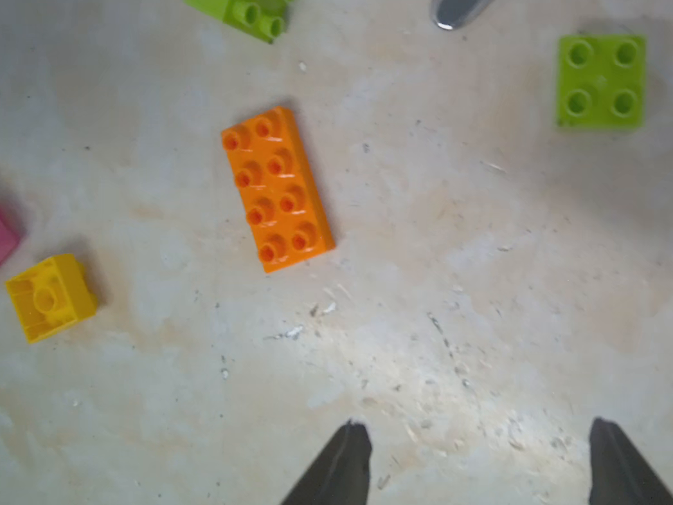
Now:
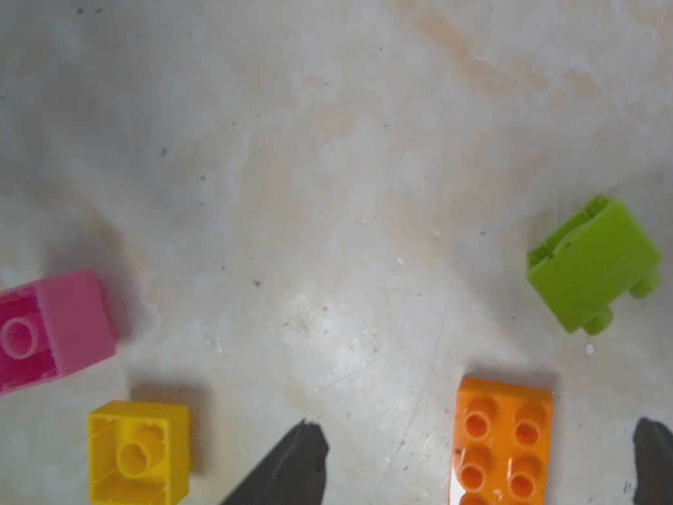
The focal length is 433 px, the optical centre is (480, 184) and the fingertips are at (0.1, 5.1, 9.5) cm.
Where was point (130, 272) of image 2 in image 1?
[9, 188]
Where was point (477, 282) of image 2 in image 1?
[216, 63]
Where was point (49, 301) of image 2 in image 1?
out of view
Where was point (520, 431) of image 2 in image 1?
[259, 131]
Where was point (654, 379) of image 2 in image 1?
[349, 62]
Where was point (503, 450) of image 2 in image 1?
[260, 155]
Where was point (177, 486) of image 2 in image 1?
[80, 305]
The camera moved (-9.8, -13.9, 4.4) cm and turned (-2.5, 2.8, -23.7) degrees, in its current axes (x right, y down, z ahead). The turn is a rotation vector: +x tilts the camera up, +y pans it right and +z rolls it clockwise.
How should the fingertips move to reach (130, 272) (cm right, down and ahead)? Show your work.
Match in image 1: (9, 188)
Lens distortion: small
With the camera's turn undone = (9, 188) rotated by (2.5, -2.8, 23.7) degrees = (1, -38)
Disparity in y = -38 - 272 = -310 px
Pixels from centre = -38 - 184 = -222 px
Depth = (focal length * move down - pixels from centre * move ahead) / disparity = (433 * (-13.9) - (-222) * 4.4) / (-310) = (-6018.7 - (-976.8)) / (-310) = -5041.9 / (-310) = 16.3 cm
Right of the camera ~ -13.2 cm
Down from the camera ~ 3.1 cm
From the fingertips = (right, down, depth) - fingertips = (-13.2, 3.1, 16.3) - (0.1, 5.1, 9.5) = (-13.3, -2.0, 6.8) cm
Between the fingers? no
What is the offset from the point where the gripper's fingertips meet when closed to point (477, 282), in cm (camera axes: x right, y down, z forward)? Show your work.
Match in image 1: (216, 63)
Lens distortion: small
With the camera's turn undone = (216, 63) rotated by (2.5, -2.8, 23.7) degrees = (261, -67)
Disparity in y = -67 - 282 = -349 px
Pixels from centre = -67 - 184 = -251 px
Depth = (focal length * move down - pixels from centre * move ahead) / disparity = (433 * (-13.9) - (-251) * 4.4) / (-349) = (-6018.7 - (-1104.4)) / (-349) = -4914.3 / (-349) = 14.1 cm
Right of the camera ~ -0.1 cm
Down from the camera ~ 3.0 cm
From the fingertips = (right, down, depth) - fingertips = (-0.1, 3.0, 14.1) - (0.1, 5.1, 9.5) = (-0.2, -2.1, 4.6) cm
Between the fingers? no
